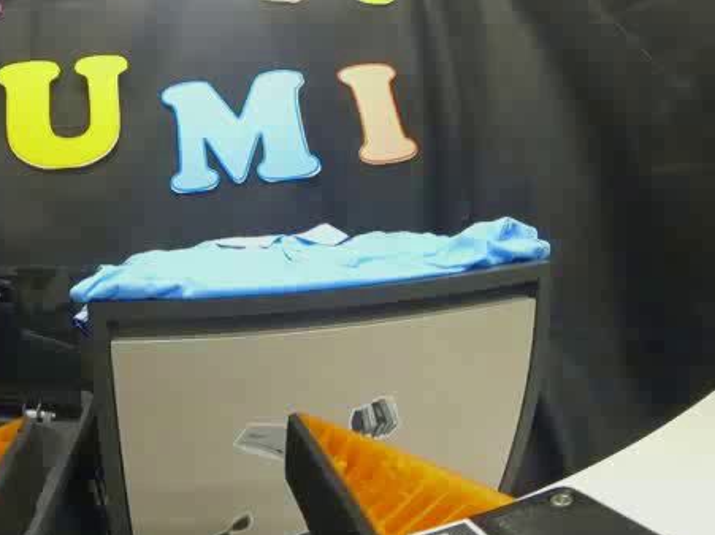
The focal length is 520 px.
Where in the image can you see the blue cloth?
(306, 260)

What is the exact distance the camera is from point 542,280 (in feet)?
1.474

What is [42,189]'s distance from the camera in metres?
0.978

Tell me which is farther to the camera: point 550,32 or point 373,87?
point 373,87

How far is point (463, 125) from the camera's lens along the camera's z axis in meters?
1.311

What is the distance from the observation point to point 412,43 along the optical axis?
51.98 inches

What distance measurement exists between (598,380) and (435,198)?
0.650m

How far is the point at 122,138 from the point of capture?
1060mm

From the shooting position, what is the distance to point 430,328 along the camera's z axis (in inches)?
16.14

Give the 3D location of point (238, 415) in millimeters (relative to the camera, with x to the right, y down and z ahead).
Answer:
(-78, 123, 355)

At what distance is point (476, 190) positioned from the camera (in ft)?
4.191

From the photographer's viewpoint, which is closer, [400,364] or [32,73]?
[400,364]

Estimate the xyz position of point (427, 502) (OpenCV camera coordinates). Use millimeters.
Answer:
(21, 61, 108)

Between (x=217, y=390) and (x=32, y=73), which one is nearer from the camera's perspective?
(x=217, y=390)

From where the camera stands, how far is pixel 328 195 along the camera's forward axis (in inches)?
47.47

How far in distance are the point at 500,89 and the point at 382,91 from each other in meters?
0.306

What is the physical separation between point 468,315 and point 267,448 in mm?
195

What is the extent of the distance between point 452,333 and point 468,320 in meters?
0.018
